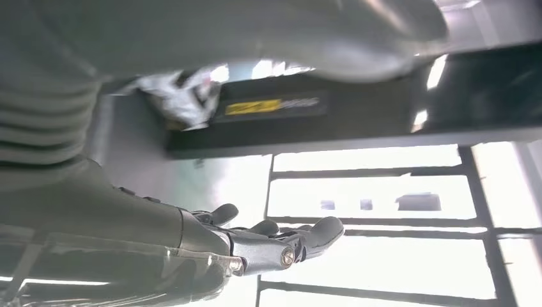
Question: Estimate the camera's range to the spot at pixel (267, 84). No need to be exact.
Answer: Around 0.51 m.

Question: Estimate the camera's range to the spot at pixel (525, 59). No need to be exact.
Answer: Around 0.41 m.

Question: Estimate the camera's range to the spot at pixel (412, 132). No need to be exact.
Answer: Around 0.40 m.

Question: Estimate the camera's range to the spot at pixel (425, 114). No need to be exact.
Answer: Around 0.41 m.

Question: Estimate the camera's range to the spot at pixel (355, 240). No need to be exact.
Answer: Around 2.48 m.

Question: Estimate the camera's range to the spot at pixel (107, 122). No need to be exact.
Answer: Around 0.39 m.

